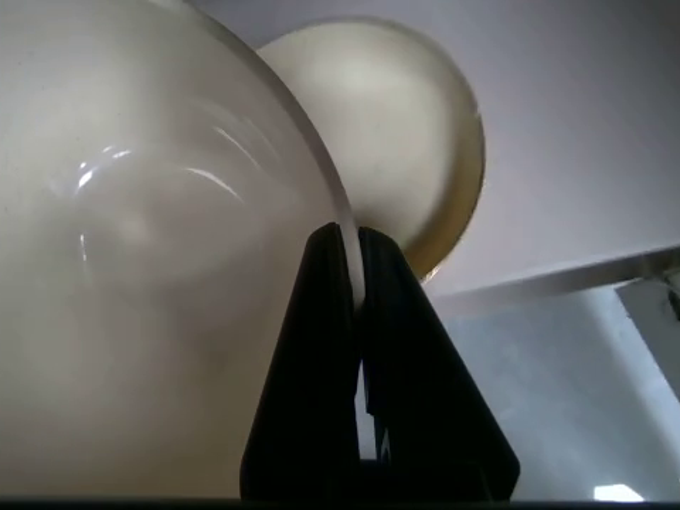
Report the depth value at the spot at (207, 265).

171 millimeters.

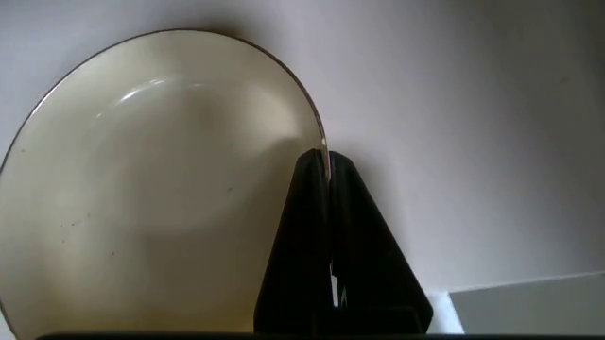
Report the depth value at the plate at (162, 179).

163 millimeters.

